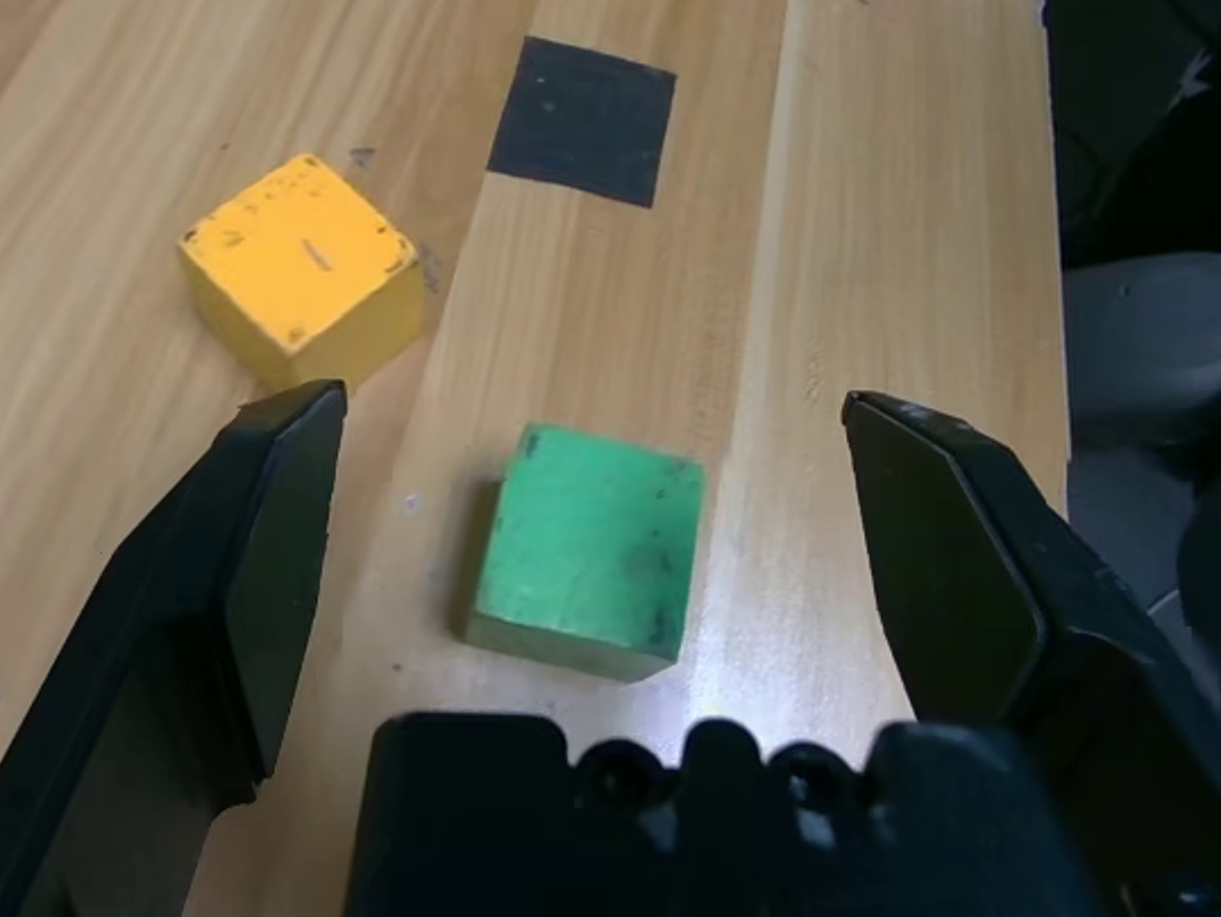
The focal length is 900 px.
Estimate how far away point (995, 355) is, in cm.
24.4
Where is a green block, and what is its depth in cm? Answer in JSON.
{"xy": [588, 545], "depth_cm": 17.1}
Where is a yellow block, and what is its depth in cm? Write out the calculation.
Position in the image: (300, 268)
Endpoints: (237, 194), (379, 368)
Size in pixels = sqrt((379 - 237)^2 + (368 - 194)^2) = 225 px
True size: about 5.2 cm
Depth = focal length * true size / size in pixels = 900 * 5.2 / 225 = 20.8 cm
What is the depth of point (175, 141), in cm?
24.9
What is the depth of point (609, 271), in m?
0.244
